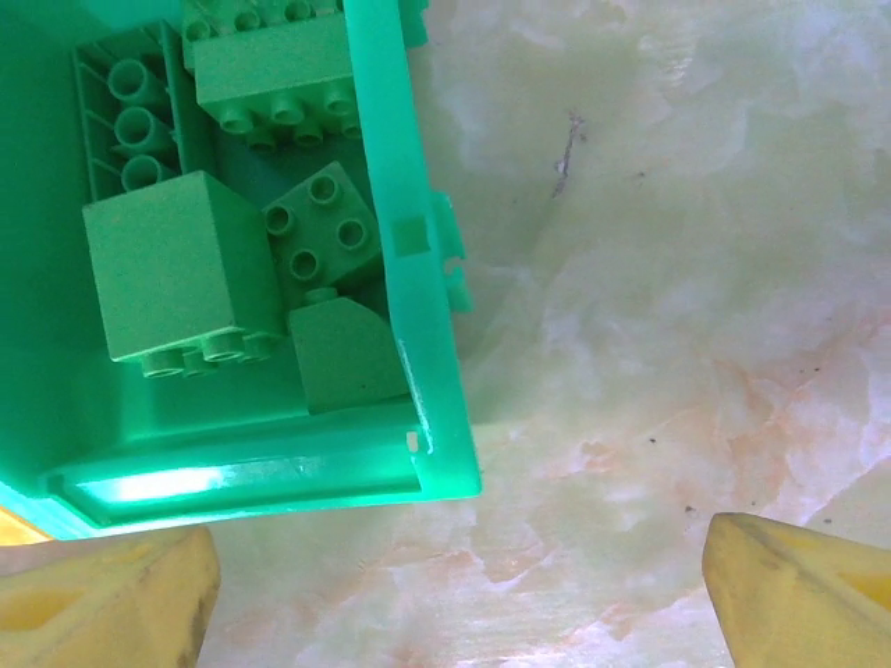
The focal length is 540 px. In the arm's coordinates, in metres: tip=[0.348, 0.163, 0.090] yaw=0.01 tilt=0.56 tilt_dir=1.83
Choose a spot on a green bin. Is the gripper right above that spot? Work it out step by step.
Green bin: at (418, 279)
Spot straight below the gripper: (496, 477)
Error right in the image ≈ -0.007 m
Error up in the image ≈ 0.047 m
Image right, in the arm's axes = (cos(yaw), sin(yaw)) = (cos(0.01), sin(0.01)) = (1.000, 0.010)
Image up, in the arm's axes = (-sin(yaw), cos(yaw)) = (-0.010, 1.000)
Move = error right × image right + error up × image up = -0.007 × (1.000, 0.010) + 0.047 × (-0.010, 1.000) = (-0.007, 0.047) m
Target = tip + move = (0.348, 0.163) + (-0.007, 0.047) = (0.341, 0.210) m
Length of the move = √((-0.007)² + 0.047²) = 0.048 m
Lined up (within 0.02 m)? 0.048 ≥ 0.02, so no
